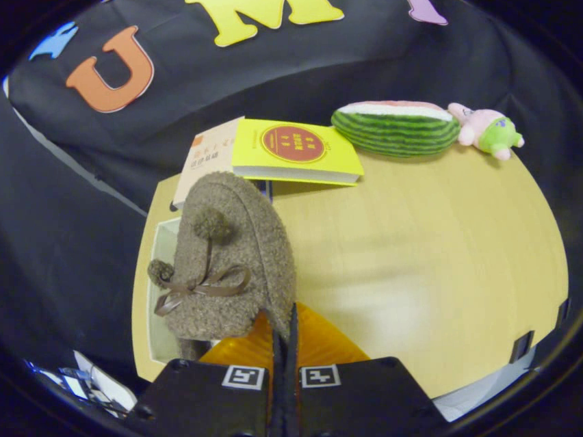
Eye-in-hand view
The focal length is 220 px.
At what distance from the camera does the amber translucent panel at pixel 318,345 appear?
0.090 m
I'd like the distance from the camera to the yellow book at pixel 295,150.
0.427 m
what is distance of the counter at pixel 420,256 to the camera
0.343 m
Work out how far the point at 368,74 is from the counter at pixel 420,256.
0.578 m
